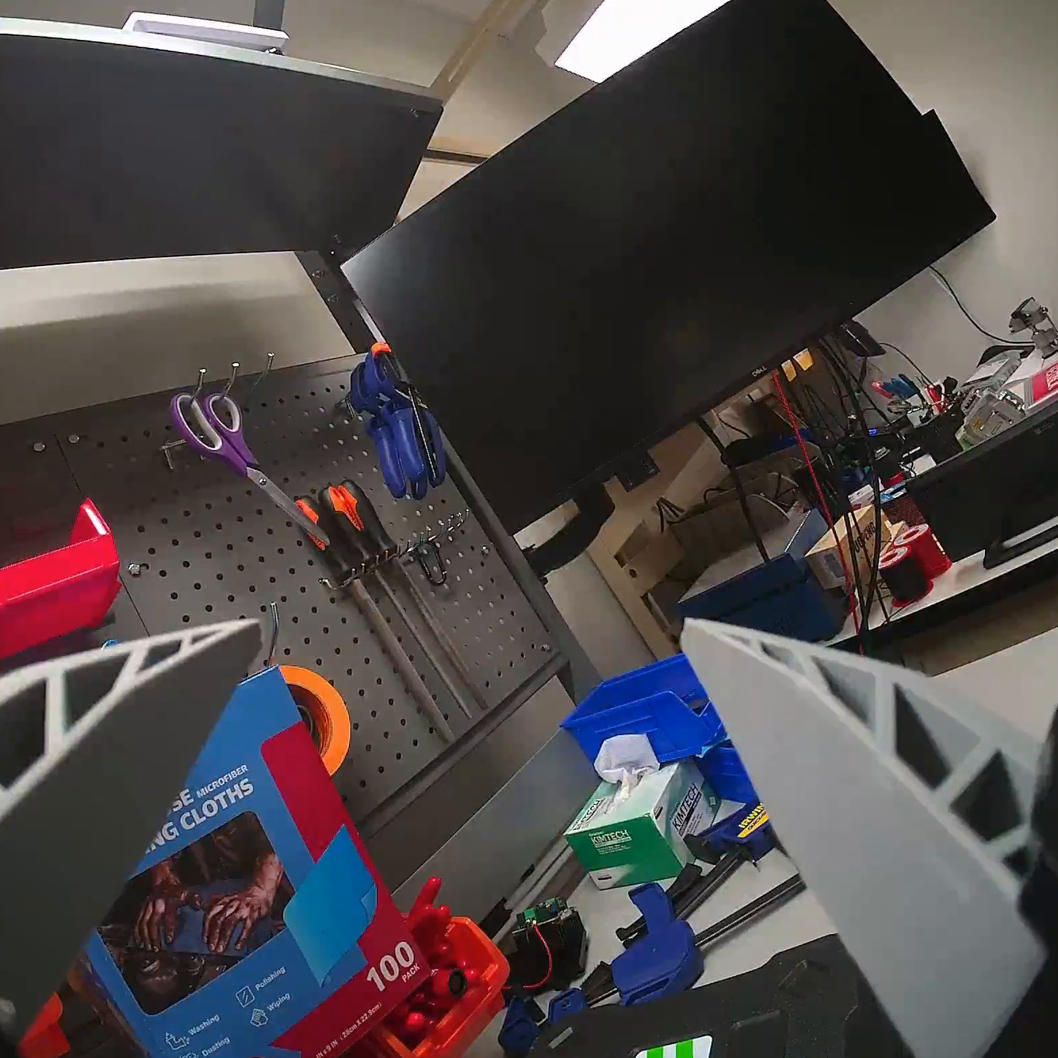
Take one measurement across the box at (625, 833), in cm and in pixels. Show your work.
Actual span ≈ 16.5 cm
Edge pixels: (572, 849), (718, 807)
Span in pixels = sqrt((718 - 572)^2 + (849 - 807)^2) = 152 px
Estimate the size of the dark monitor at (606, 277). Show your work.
Actual span ≈ 60.0 cm
Edge pixels: (426, 397), (897, 86)
Span in pixels = sqrt((897 - 426)^2 + (397 - 86)^2) = 564 px
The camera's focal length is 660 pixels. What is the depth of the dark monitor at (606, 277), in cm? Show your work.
Distance from the camera = focal length * actual span / span in pixels = 660 * 60.0 / 564 = 70.2 cm
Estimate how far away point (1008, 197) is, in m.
1.726
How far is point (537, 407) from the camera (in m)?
0.684
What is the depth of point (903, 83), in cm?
186.8
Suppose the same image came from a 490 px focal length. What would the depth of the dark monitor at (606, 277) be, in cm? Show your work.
Distance from the camera = focal length * actual span / span in pixels = 490 * 60.0 / 564 = 52.1 cm
